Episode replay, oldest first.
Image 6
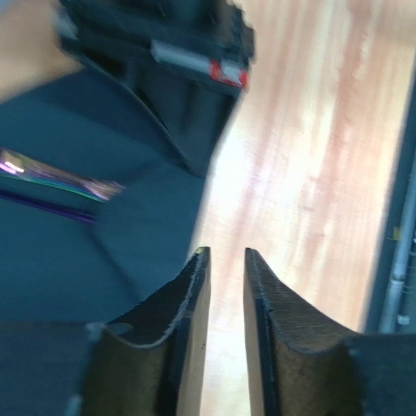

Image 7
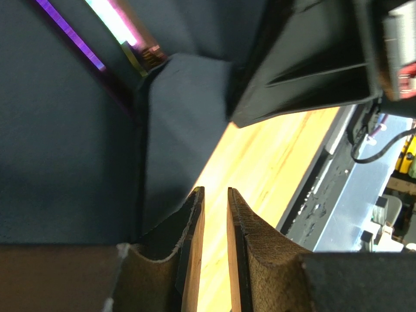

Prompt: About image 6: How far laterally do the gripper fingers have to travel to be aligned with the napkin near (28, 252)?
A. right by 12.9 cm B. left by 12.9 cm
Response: B

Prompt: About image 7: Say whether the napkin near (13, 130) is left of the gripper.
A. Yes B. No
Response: A

